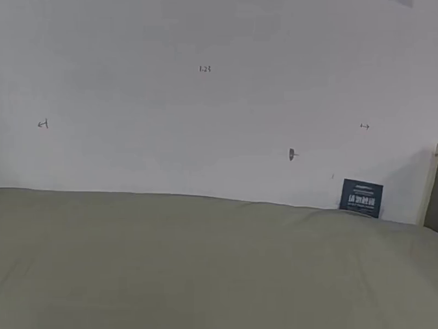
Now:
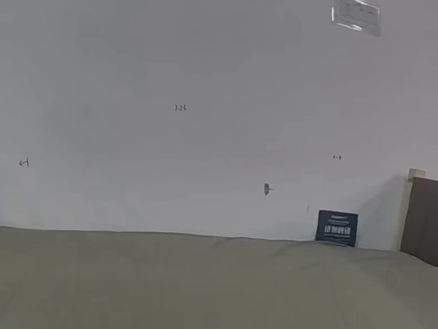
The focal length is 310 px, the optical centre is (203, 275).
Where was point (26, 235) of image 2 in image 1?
[45, 197]
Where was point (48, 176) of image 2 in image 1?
[68, 138]
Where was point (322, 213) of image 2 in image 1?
[347, 182]
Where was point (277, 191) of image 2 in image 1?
[300, 158]
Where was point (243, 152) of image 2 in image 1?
[269, 117]
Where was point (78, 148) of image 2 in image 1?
[99, 109]
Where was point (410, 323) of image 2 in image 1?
[433, 300]
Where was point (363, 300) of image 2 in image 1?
[388, 273]
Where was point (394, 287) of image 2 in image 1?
[418, 263]
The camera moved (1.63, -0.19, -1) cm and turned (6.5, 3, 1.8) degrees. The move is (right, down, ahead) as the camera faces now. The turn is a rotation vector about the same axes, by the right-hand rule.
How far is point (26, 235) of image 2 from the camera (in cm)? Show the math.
Same point in image 1: (45, 197)
Lens distortion: too large to triangulate
Depth by eye: about 101.3 cm
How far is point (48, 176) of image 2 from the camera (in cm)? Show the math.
Same point in image 1: (68, 138)
Lens distortion: too large to triangulate
Depth by eye: about 110.1 cm
